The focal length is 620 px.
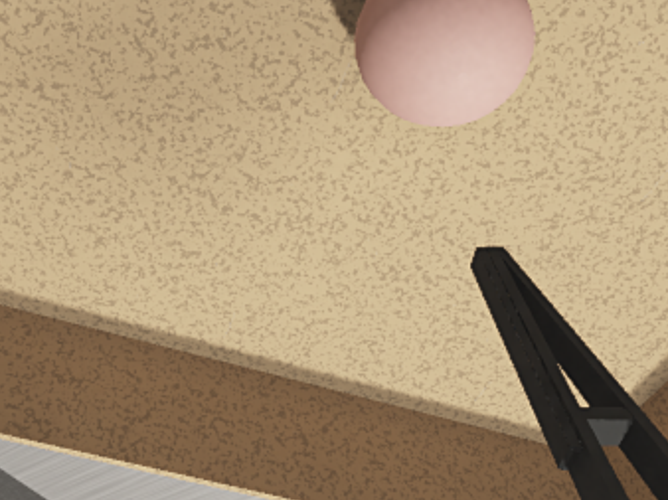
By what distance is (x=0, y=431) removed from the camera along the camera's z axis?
18.5 cm

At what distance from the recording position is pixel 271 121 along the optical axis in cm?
17.5

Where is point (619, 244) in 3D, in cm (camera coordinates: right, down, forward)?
(8.9, -0.4, 21.6)

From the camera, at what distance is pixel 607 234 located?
0.697ft

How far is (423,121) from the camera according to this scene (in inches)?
5.61

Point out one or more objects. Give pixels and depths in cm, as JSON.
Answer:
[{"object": "ball", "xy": [445, 38], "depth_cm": 12.5}]

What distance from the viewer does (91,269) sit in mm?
207

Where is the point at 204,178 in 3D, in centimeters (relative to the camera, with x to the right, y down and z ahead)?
(-4.1, -2.3, 18.6)

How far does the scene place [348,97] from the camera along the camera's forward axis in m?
0.173

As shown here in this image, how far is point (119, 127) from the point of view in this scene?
0.172 m

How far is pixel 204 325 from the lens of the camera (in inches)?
8.95
